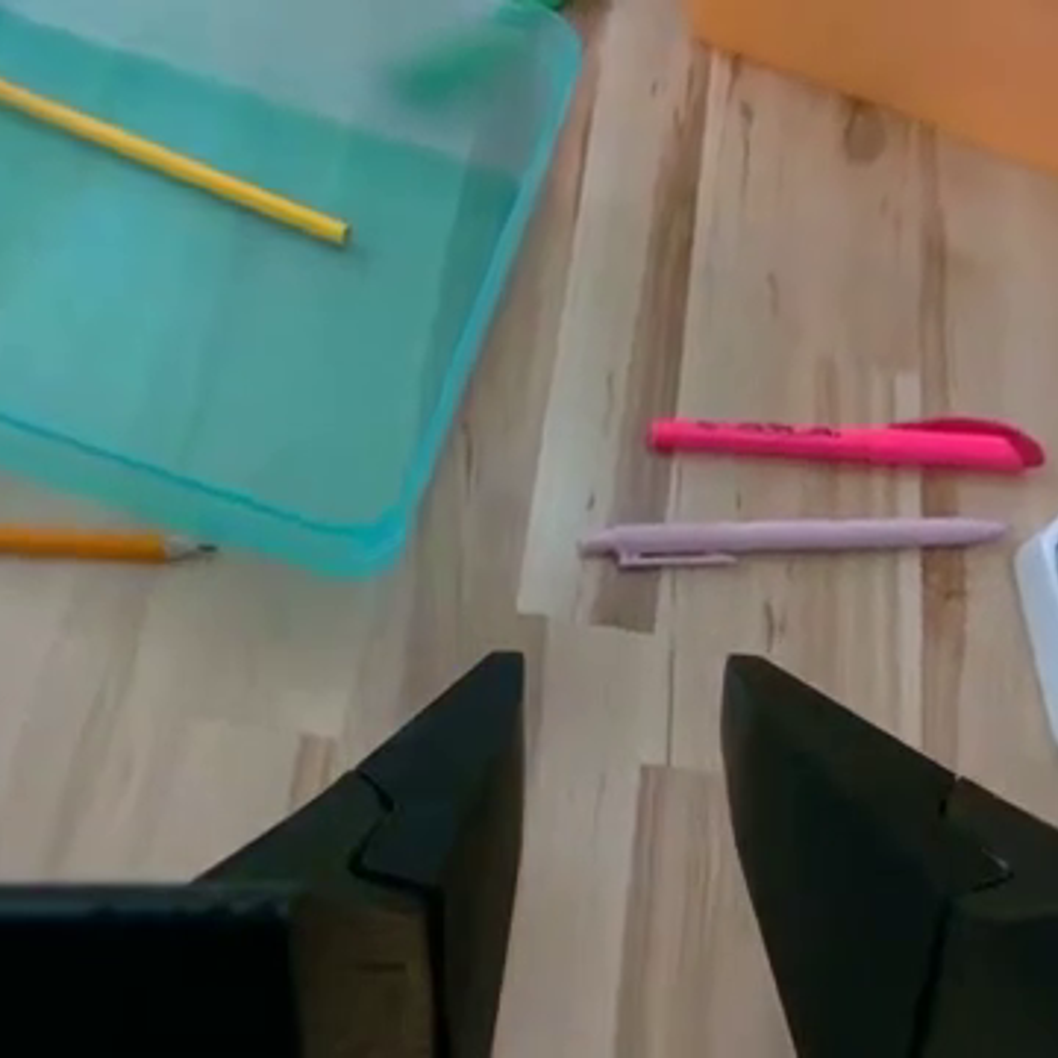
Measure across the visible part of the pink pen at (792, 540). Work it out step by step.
True size ≈ 14.3 cm
Edge pixels: (583, 546), (1000, 536)
Size in pixels = √((1000 − 583)² + (546 − 536)²) = 417 px
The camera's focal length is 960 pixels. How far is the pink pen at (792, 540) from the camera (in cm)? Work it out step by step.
Depth = focal length × true size / size in pixels = 960 × 14.3 / 417 = 32.9 cm
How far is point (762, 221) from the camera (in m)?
0.360
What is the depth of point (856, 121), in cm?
38.3
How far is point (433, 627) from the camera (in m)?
0.293
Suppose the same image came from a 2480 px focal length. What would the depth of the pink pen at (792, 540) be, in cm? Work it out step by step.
Depth = focal length × true size / size in pixels = 2480 × 14.3 / 417 = 85.0 cm
